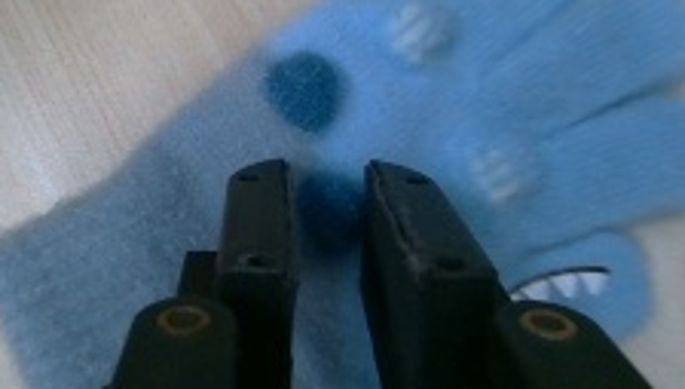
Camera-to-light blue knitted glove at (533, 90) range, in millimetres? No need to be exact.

Approximately 131 mm.

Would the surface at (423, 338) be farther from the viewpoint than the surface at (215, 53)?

Nope.

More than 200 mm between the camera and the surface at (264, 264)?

Nope.

